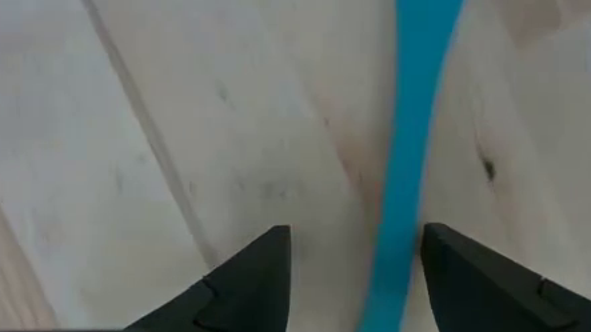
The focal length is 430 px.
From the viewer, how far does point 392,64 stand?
0.109 meters

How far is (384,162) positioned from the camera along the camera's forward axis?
11.0cm

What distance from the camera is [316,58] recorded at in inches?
4.34

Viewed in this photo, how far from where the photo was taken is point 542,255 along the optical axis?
107 mm

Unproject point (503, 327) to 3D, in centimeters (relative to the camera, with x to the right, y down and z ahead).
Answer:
(3.3, 2.6, 6.7)

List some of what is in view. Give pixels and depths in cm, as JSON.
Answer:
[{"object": "flat teal plastic spoon", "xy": [408, 159], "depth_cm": 10.9}]

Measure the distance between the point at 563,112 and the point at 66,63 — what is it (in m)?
0.129

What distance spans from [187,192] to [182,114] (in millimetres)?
20

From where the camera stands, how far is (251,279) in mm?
75

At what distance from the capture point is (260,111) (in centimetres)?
11.2

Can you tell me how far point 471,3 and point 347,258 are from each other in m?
0.072

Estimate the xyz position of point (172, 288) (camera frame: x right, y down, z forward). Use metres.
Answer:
(-0.032, 0.033, 0.116)

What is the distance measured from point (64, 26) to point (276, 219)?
7.4 cm

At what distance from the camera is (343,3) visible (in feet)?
0.358

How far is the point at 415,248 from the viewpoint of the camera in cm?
11.0
